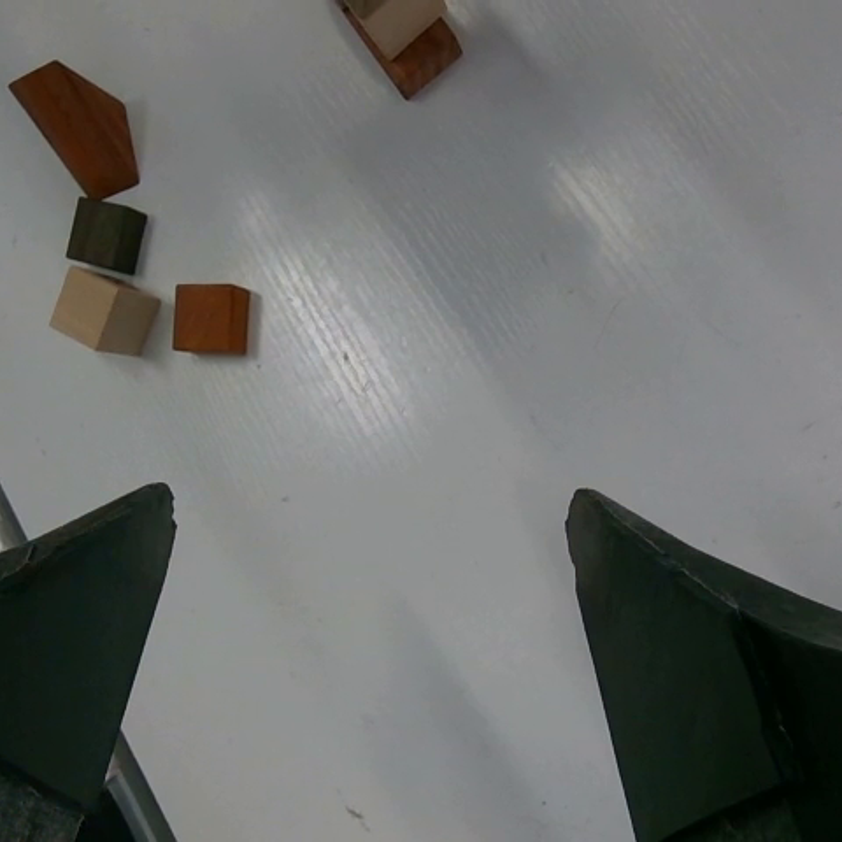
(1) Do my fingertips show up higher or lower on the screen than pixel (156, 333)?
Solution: The fingertips are lower in the shot.
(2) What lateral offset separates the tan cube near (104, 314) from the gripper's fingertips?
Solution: 12.1 centimeters left, roughly.
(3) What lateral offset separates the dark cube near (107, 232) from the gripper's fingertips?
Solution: 12.8 centimeters left, roughly.
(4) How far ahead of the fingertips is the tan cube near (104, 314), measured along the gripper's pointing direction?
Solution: Still 14.3 centimeters.
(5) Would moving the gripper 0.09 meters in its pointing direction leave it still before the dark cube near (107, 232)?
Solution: yes
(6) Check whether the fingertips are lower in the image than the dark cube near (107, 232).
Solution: Yes.
